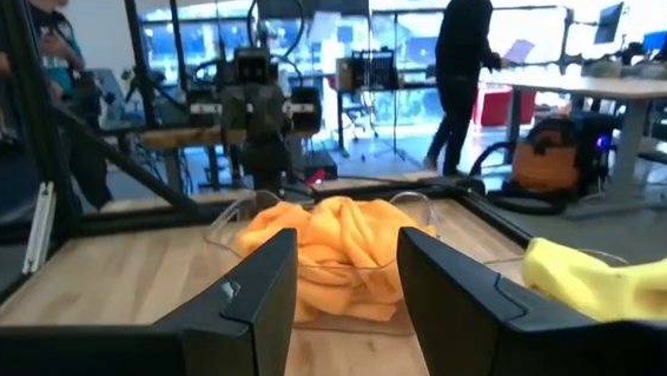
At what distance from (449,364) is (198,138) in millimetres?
1711

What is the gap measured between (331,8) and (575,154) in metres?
2.805

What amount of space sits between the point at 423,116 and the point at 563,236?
2.357 meters

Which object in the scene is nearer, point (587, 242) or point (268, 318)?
point (268, 318)

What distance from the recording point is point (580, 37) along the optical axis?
3.851m

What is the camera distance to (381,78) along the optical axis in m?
4.257

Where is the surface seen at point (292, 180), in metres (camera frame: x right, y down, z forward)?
(-0.081, -0.014, 0.759)

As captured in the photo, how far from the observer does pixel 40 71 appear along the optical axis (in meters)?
0.582

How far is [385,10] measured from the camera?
4.244 m

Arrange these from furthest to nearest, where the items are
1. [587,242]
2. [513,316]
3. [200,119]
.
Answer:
[587,242]
[200,119]
[513,316]

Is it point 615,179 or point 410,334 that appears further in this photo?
point 615,179

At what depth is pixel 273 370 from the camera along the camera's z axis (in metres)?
0.073

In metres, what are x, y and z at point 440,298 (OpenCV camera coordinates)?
(0.023, 0.024, 0.083)

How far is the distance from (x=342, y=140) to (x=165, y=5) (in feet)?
7.026

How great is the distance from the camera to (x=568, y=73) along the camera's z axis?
3.453 metres

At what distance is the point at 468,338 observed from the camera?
7.2 cm

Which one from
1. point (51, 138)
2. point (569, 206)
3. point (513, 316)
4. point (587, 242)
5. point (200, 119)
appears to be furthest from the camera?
point (569, 206)

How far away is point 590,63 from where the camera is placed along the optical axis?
131.44 inches

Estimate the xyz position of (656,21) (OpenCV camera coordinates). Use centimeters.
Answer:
(307.6, -158.1, 370.4)

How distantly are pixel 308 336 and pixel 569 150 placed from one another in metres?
3.100

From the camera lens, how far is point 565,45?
387.3 cm

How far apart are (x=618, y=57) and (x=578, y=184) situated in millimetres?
1250
